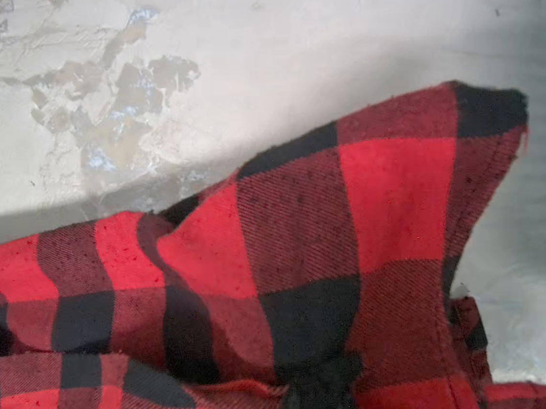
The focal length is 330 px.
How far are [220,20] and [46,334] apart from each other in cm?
21.4

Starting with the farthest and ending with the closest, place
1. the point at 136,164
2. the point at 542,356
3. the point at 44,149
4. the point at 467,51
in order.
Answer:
the point at 44,149
the point at 136,164
the point at 467,51
the point at 542,356

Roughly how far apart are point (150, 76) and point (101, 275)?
0.131 m

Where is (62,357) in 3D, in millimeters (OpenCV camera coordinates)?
(-105, 73, 176)

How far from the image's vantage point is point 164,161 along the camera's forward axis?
230mm

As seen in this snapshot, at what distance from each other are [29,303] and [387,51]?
0.848ft

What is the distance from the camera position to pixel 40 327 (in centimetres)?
20.4

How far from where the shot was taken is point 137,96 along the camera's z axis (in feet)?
0.802

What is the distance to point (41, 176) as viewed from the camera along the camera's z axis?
0.252m

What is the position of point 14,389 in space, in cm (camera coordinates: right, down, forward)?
(-13.1, 9.0, 18.1)

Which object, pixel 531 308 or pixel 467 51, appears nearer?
pixel 531 308

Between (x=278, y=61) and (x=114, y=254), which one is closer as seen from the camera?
(x=114, y=254)

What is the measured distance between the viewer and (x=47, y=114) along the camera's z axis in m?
0.261

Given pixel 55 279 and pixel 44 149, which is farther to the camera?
pixel 44 149

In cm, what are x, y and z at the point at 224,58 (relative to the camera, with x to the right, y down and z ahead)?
(-3.0, -9.2, 23.3)

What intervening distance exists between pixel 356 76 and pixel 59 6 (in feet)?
0.748

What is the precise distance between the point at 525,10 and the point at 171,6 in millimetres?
233

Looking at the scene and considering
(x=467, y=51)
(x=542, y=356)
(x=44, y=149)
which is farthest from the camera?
(x=44, y=149)

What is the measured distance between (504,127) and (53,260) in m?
0.218

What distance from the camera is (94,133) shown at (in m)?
0.248

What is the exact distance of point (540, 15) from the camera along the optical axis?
184 mm

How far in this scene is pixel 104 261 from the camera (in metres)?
0.187

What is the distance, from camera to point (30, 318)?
0.679ft
